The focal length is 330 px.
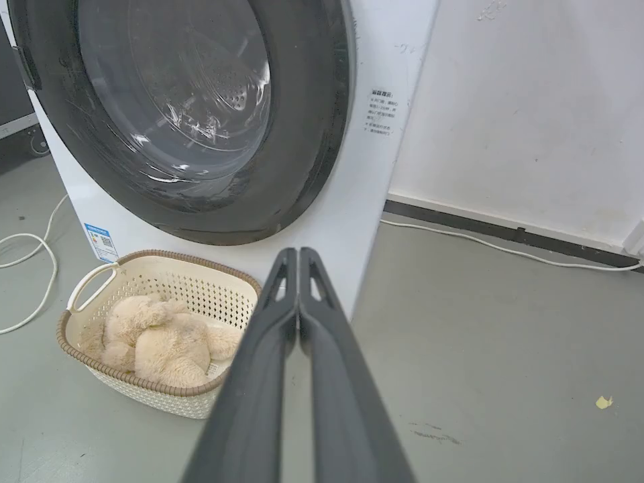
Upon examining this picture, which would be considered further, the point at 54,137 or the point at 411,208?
the point at 411,208

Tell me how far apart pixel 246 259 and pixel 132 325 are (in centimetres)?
21.9

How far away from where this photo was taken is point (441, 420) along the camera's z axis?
1.950 ft

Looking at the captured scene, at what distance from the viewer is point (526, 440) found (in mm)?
586

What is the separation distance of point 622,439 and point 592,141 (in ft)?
2.054

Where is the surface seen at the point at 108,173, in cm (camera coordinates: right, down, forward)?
(-34.5, -11.1, 49.4)

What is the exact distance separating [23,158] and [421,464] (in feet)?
5.155

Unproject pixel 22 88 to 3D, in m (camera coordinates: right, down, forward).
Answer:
(-1.002, -0.516, 0.966)

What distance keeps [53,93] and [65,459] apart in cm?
55.8

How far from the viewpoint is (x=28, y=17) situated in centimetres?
37.9

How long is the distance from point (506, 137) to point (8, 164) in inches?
64.18

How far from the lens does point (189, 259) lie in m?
0.602

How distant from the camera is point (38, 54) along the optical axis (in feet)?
1.329

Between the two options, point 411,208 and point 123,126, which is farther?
point 411,208

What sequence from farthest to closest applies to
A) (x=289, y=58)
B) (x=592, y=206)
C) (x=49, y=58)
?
(x=592, y=206) → (x=49, y=58) → (x=289, y=58)

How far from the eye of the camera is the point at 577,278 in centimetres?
92.0

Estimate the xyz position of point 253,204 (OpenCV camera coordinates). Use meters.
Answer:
(-0.095, -0.051, 0.439)

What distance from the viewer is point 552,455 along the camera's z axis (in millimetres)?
571

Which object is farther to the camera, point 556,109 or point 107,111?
point 556,109

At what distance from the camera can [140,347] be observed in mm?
508

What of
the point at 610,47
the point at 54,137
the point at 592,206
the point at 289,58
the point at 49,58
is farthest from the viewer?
the point at 592,206

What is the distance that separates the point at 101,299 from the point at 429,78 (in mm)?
855

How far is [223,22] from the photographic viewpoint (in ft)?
1.222
